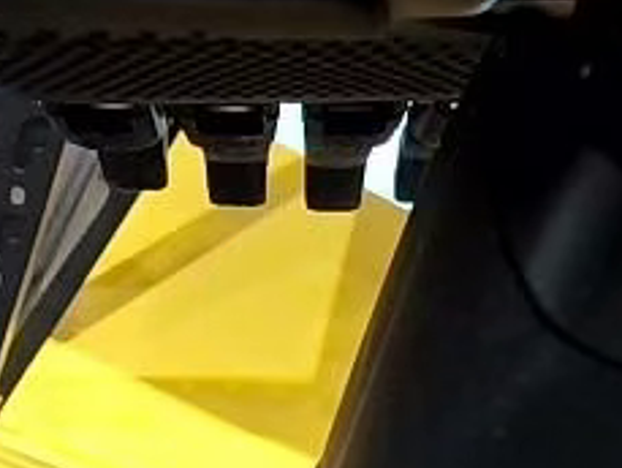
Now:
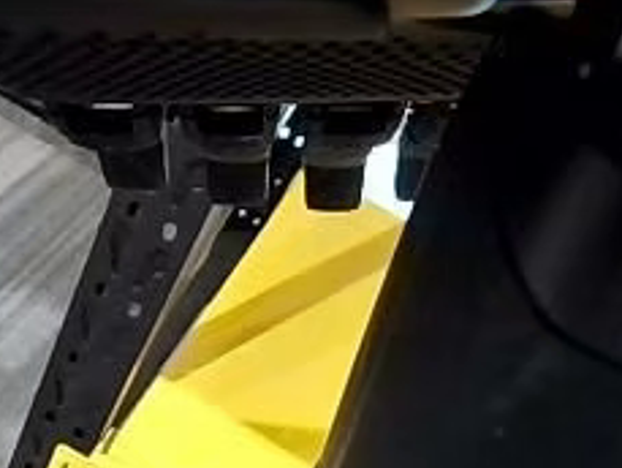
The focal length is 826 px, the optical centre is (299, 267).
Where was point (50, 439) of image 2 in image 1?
out of view
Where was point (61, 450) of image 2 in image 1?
out of view
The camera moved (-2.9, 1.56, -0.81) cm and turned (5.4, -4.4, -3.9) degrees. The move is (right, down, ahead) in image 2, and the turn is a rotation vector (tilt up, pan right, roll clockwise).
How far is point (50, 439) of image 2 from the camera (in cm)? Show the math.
Same point in image 1: out of view, so can't triangulate
Depth by eye ~ 50.4 cm
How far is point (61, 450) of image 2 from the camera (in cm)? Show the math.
Same point in image 1: out of view, so can't triangulate
Depth by eye ~ 50.4 cm
